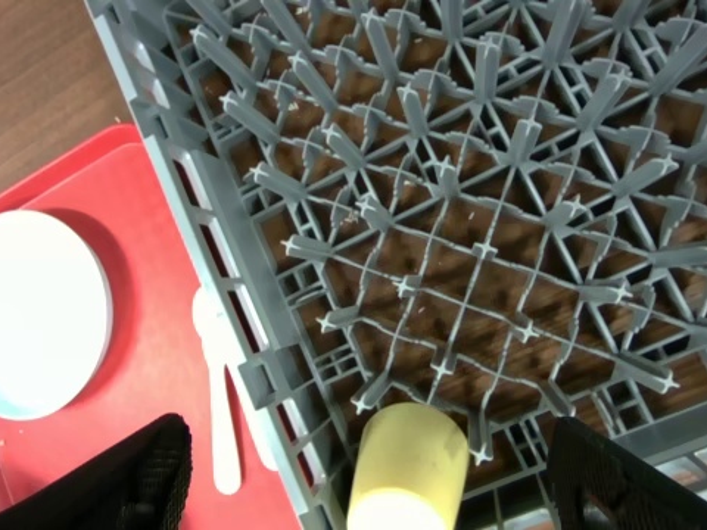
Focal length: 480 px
**Tell me if the surface at [585, 292] is beyond 0.56 m from the camera.
[a] No
[b] Yes**
a

**is the camera less than 0.7 m away from the surface at [44, 451]
[a] Yes
[b] No**
a

**how far apart the surface at [120, 253] and the surface at [44, 451]
[a] 0.117 m
[b] 0.324 m
[c] 0.071 m
[d] 0.195 m**
d

**Compute the depth of the surface at [237, 268] in camera coordinates.
[a] 0.330 m
[b] 1.058 m
[c] 0.184 m
[d] 0.591 m**
a

**Estimate how far from the lens the surface at [19, 153] is.
[a] 0.467 m
[b] 0.232 m**
a

**So how far is the surface at [585, 292] from the surface at [501, 284]?
[a] 0.057 m
[b] 0.130 m
[c] 0.196 m
[d] 0.086 m**
a

**The surface at [120, 253] or the surface at [352, 265]: which one is nearer the camera?
[a] the surface at [120, 253]
[b] the surface at [352, 265]**
b

**In this picture, how far from the camera is the surface at [501, 284]?
[a] 0.207 m
[b] 0.589 m
[c] 0.994 m
[d] 0.349 m**
d

